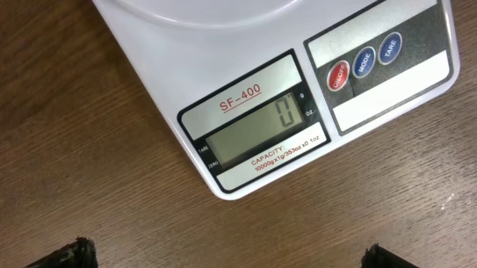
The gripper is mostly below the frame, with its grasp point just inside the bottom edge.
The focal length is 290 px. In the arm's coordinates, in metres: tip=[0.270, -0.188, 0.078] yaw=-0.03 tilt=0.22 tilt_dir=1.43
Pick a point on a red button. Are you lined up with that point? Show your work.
Red button: at (337, 76)
Going straight down, the gripper lands at: (229, 186)
Gap right in the image ~ 0.056 m
Gap up in the image ~ 0.063 m
Image right, in the arm's axes = (cos(yaw), sin(yaw)) = (cos(-0.03), sin(-0.03)) = (1.000, -0.030)
Image up, in the arm's axes = (-sin(yaw), cos(yaw)) = (0.030, 1.000)
Move = gap right * image right + gap up * image up = 0.056 * (1.000, -0.030) + 0.063 * (0.030, 1.000) = (0.058, 0.061) m
Goal = tip + move = (0.270, -0.188) + (0.058, 0.061) = (0.328, -0.127) m
Distance to move = sqrt(0.058**2 + 0.061**2) = 0.084 m
Lined up (within 0.02 m)? 0.084 >= 0.02, so no
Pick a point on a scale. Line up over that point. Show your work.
Scale: at (278, 76)
Going straight down, the gripper lands at: (229, 186)
Gap right in the image ~ 0.024 m
Gap up in the image ~ 0.062 m
Image right, in the arm's axes = (cos(yaw), sin(yaw)) = (cos(-0.03), sin(-0.03)) = (1.000, -0.030)
Image up, in the arm's axes = (-sin(yaw), cos(yaw)) = (0.030, 1.000)
Move = gap right * image right + gap up * image up = 0.024 * (1.000, -0.030) + 0.062 * (0.030, 1.000) = (0.026, 0.061) m
Goal = tip + move = (0.270, -0.188) + (0.026, 0.061) = (0.296, -0.127) m
Distance to move = sqrt(0.026**2 + 0.061**2) = 0.066 m
Lined up before the move (within 0.02 m)? 0.066 >= 0.02, so no
